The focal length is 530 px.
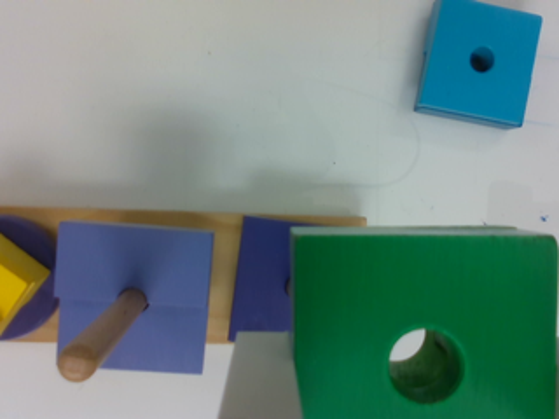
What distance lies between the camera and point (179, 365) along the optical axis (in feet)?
0.953

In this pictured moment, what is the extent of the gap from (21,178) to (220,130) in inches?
5.31

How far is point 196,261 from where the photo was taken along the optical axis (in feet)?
0.913

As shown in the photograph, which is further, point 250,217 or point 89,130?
point 89,130

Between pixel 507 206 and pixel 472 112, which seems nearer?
pixel 472 112

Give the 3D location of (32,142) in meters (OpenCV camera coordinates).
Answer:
(-0.164, -0.044, 0.357)

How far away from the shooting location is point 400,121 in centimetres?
37.2

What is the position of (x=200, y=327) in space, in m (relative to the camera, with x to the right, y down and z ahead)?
(-0.043, 0.064, 0.288)

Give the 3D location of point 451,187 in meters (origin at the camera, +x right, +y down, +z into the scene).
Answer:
(0.119, -0.015, 0.376)

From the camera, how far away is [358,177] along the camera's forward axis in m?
0.372

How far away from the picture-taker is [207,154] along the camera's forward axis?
0.364 meters

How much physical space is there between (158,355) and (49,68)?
203 millimetres

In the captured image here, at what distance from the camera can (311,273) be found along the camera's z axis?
0.235 ft

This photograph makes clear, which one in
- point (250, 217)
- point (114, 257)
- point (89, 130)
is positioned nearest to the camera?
point (114, 257)

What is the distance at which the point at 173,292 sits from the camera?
0.914ft

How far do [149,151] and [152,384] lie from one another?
0.159 m

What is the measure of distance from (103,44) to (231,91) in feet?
0.291

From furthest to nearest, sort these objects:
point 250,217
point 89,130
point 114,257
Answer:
point 89,130, point 250,217, point 114,257

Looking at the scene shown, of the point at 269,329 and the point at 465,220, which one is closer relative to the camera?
the point at 269,329

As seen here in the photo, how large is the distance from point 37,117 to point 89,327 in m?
0.202

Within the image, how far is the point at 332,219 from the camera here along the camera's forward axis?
0.363m

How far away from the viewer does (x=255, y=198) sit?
1.206 feet

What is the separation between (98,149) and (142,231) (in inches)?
4.36
